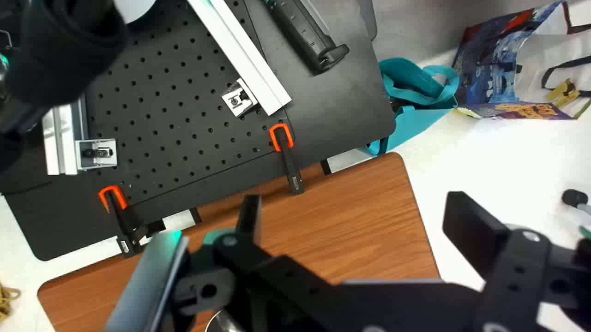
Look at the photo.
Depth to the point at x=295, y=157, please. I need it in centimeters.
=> ~51.8 cm
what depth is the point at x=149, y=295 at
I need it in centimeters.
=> ~8.7 cm
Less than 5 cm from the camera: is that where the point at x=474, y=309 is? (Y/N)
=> N
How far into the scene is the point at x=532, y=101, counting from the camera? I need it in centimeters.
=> ~112.8 cm
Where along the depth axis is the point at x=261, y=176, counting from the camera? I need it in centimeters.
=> ~52.0 cm
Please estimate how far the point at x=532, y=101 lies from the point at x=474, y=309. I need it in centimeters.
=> ~131.4 cm
